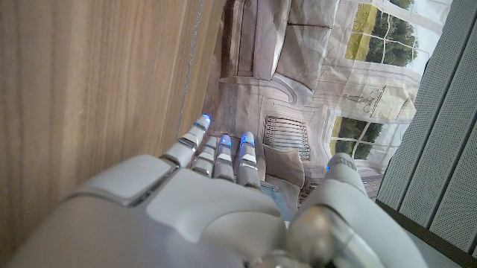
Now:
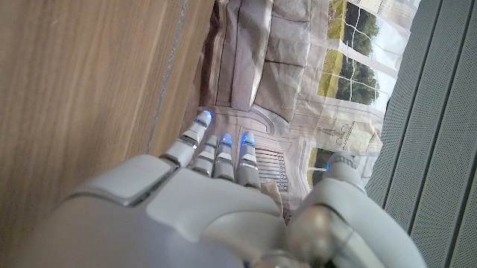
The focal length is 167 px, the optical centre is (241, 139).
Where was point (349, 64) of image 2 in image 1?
[384, 20]
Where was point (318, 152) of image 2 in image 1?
[343, 121]
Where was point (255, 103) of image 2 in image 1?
[277, 72]
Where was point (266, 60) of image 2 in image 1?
[289, 23]
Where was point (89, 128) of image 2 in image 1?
[140, 86]
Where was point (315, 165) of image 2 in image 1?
[339, 135]
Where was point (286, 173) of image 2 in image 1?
[308, 143]
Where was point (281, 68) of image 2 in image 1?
[305, 30]
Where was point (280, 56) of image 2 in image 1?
[305, 17]
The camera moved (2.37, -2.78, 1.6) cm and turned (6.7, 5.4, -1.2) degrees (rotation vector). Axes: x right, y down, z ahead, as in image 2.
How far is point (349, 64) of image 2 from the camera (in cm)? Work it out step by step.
Match in image 1: (384, 20)
Lens distortion: small, but non-square pixels can throw off triangulation
Estimated depth: about 60.7 cm
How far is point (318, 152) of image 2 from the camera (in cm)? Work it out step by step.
Match in image 1: (343, 121)
Lens distortion: small
Corrected for the turn = (343, 121) rotated by (-6.7, -5.4, 1.2) degrees = (322, 143)
Disparity in y = 143 - 152 = -9 px, too small to triangulate
Estimated depth: about 67.9 cm
